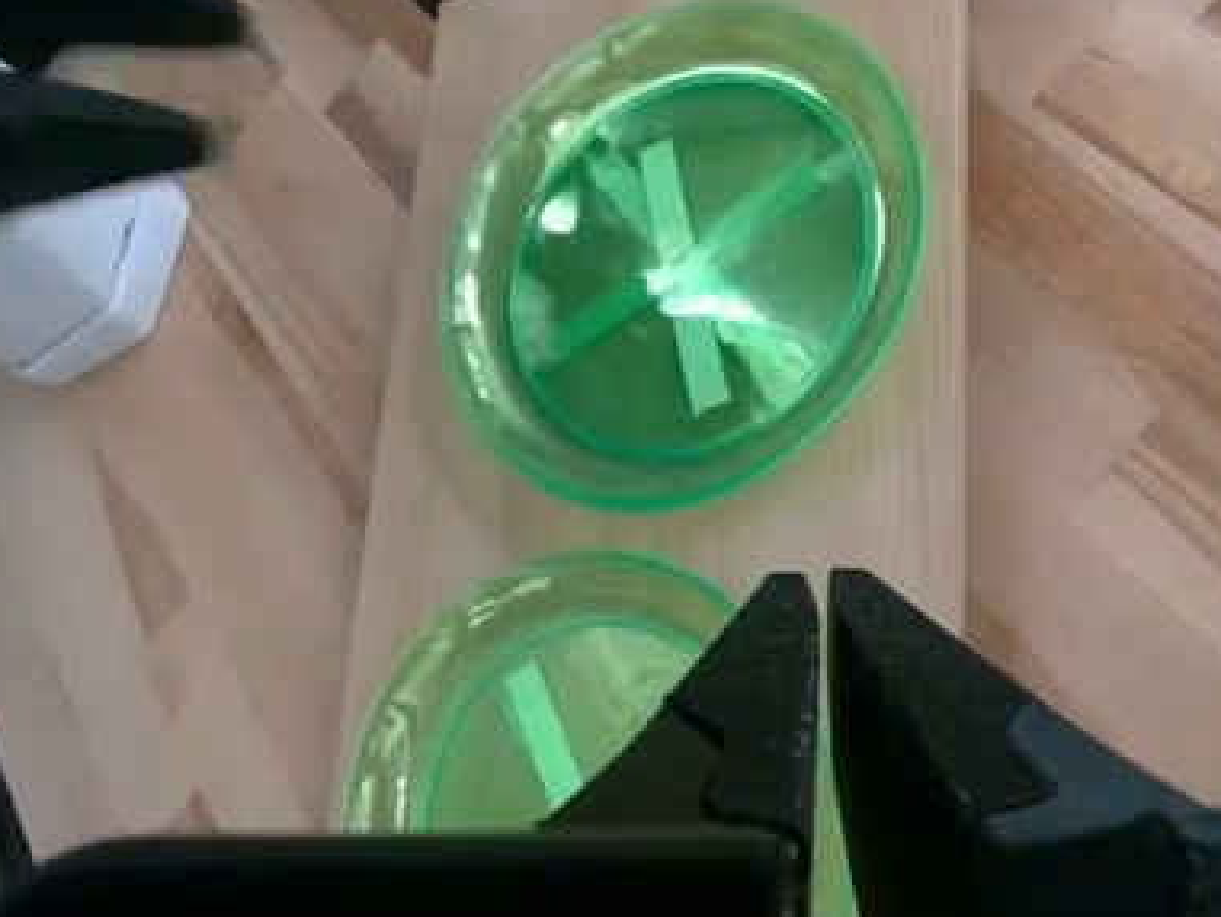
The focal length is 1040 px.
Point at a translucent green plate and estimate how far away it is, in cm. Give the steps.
Position in the image: (681, 274)
Opposite edges: (563, 495), (803, 13)
Apparent span = √((803 - 563)² + (495 - 13)²) = 538 px
Real span ≈ 15.9 cm
Depth = focal length · real span / apparent span = 1040 · 15.9 / 538 = 30.7 cm
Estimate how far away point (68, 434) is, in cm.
50.6
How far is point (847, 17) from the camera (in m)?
0.311
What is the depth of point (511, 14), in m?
0.373
